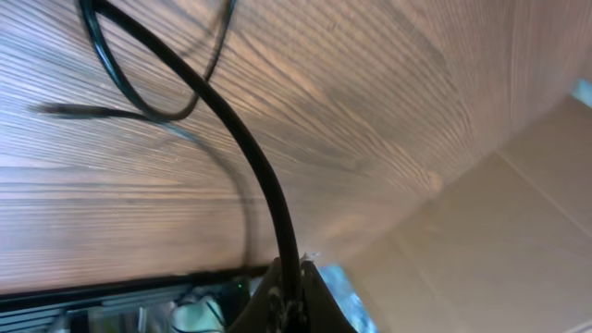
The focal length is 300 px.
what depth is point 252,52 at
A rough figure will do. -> 23cm, roughly.
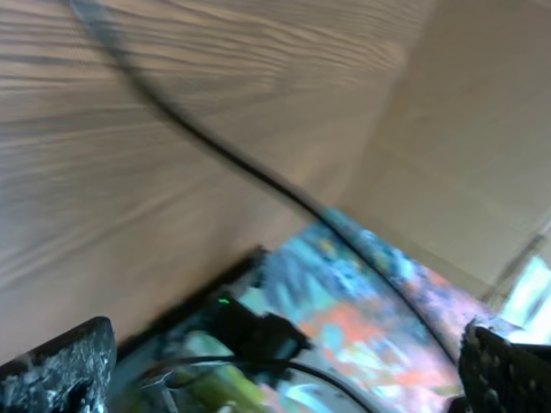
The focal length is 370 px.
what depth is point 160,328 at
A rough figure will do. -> 48cm, roughly.
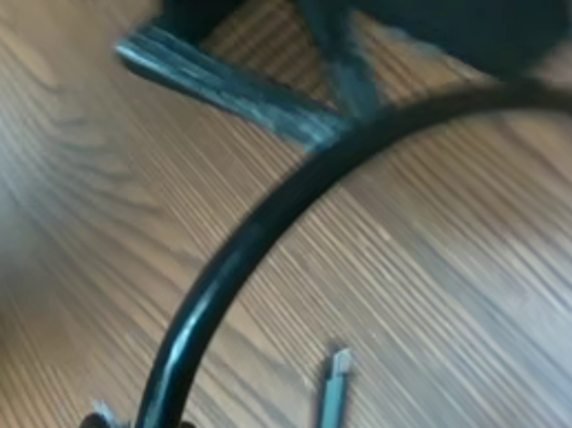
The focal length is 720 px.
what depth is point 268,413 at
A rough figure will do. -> 36cm, roughly.
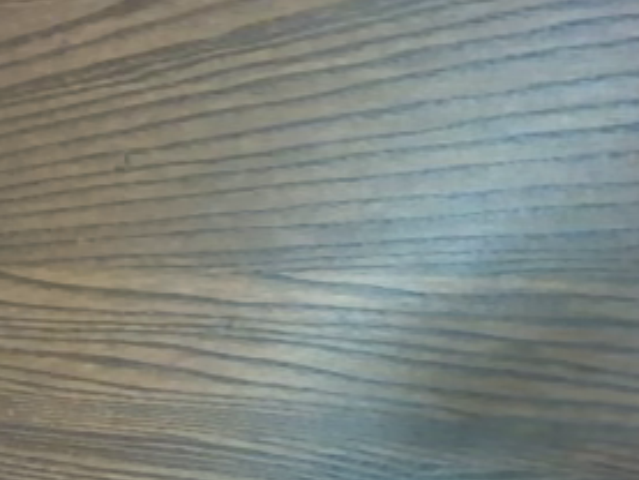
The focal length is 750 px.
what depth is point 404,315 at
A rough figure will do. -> 30cm, roughly.
